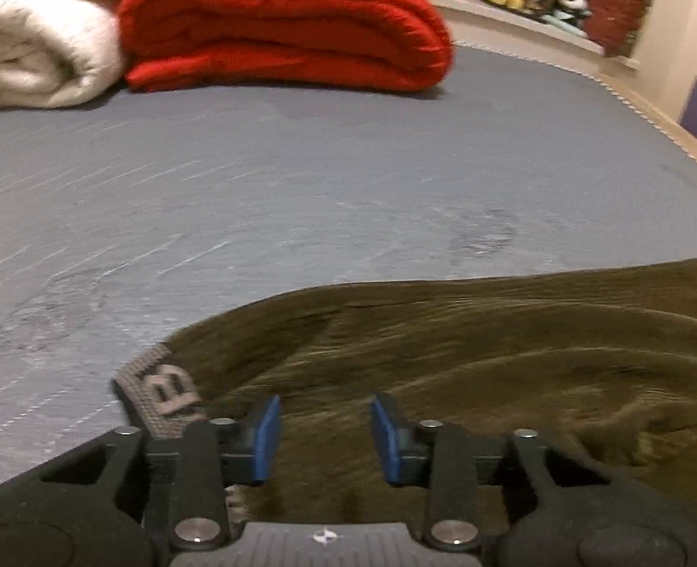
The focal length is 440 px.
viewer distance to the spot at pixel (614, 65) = 123.4 centimeters
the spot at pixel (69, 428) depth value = 23.4 centimeters
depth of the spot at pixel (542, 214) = 51.3 centimeters
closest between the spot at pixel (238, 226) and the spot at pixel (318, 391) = the spot at pixel (318, 391)
